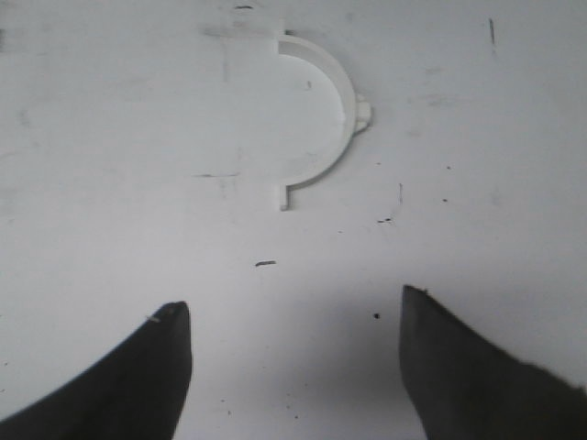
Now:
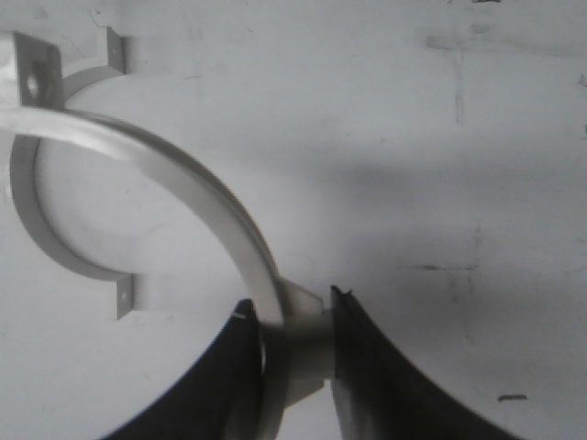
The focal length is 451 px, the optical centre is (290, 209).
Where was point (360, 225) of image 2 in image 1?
[158, 148]
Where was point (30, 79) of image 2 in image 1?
out of view
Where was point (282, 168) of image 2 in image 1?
[103, 110]
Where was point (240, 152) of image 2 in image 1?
[73, 100]
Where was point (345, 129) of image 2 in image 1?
[148, 85]
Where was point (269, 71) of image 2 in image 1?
[96, 49]
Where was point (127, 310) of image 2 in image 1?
out of view
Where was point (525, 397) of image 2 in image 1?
[274, 262]
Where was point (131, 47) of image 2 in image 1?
[2, 36]
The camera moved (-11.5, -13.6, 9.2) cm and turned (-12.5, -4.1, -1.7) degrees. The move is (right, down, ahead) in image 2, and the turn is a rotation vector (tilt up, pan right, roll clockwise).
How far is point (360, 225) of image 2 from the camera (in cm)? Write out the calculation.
In image 1: (158, 148)
Lens distortion: small
Without the rotation = (158, 148) rotated by (12.5, 4.1, 1.7) degrees = (190, 42)
Shift in y = 42 − 225 = -183 px
Pixels from centre = 42 − 209 = -167 px
Depth = (focal length × move down − pixels from centre × move ahead) ÷ shift = (451 × (-13.6) − (-167) × 9.2) ÷ (-183) = (-6133.6 − (-1536.4)) ÷ (-183) = -4597.2 ÷ (-183) = 25.1 cm
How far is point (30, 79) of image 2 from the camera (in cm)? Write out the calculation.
In image 1: out of view, so can't triangulate
Depth ≈ 9.8 cm
